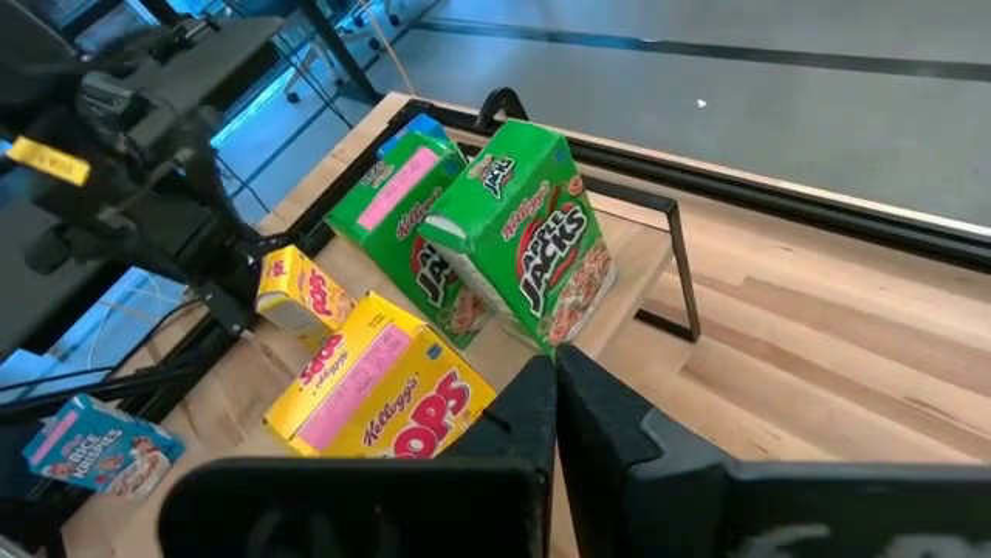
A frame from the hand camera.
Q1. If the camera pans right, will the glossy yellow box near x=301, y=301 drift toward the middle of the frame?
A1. No.

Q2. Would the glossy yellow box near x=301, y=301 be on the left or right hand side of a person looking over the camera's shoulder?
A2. Left.

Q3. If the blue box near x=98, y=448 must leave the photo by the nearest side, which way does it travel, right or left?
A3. Left.

